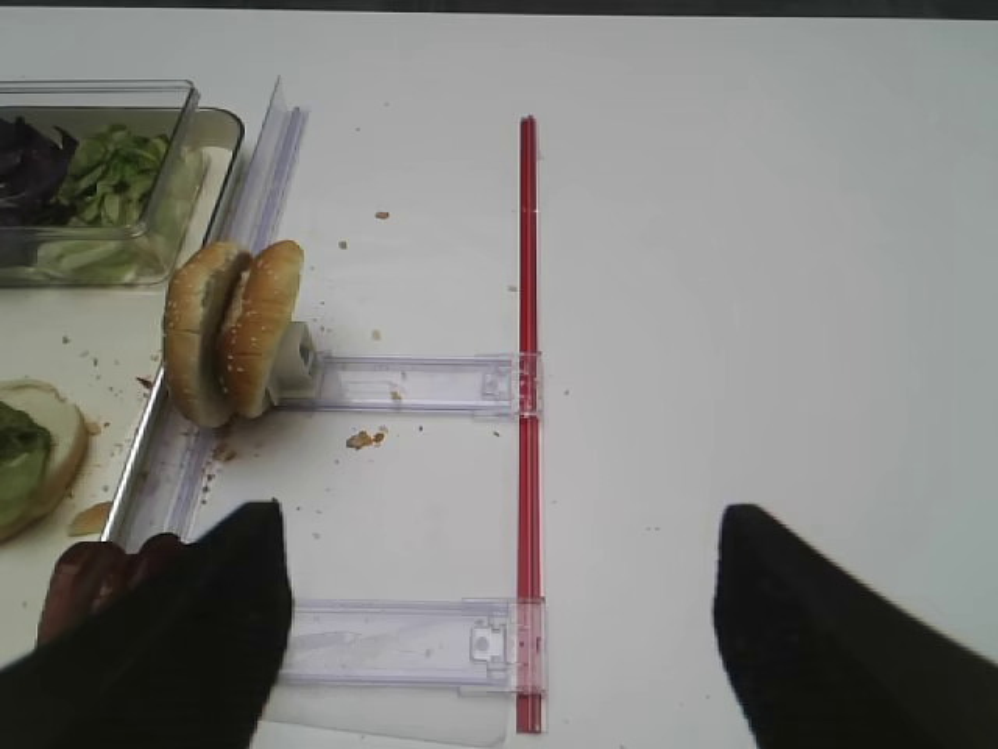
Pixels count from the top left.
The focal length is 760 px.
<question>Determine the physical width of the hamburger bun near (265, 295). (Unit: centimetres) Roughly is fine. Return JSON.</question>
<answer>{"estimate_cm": 3}</answer>
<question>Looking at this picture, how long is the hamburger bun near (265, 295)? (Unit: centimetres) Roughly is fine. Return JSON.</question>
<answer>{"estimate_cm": 8}</answer>
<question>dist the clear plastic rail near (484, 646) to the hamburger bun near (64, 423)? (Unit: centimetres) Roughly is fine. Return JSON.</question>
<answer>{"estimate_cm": 23}</answer>
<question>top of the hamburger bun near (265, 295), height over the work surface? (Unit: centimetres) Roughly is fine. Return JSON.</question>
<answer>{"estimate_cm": 8}</answer>
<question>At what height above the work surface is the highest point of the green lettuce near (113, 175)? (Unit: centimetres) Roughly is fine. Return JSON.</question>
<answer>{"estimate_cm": 3}</answer>
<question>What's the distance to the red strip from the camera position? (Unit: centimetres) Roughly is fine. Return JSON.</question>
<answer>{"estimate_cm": 35}</answer>
